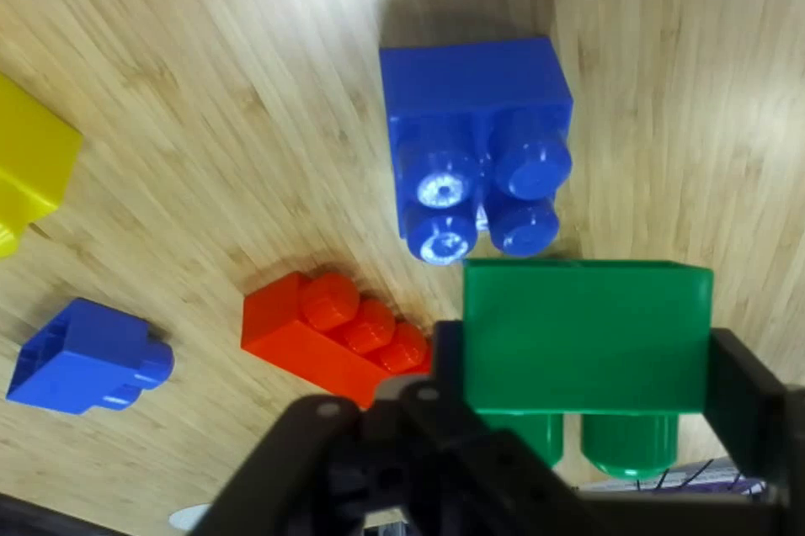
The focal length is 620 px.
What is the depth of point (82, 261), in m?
0.294
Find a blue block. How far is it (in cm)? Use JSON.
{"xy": [89, 361], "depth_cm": 30.6}
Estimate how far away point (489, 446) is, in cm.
9.8
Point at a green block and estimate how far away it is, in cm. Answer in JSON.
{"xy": [587, 329], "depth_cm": 14.8}
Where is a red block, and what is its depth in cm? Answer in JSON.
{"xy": [328, 336], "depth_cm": 32.1}
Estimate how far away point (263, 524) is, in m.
0.085
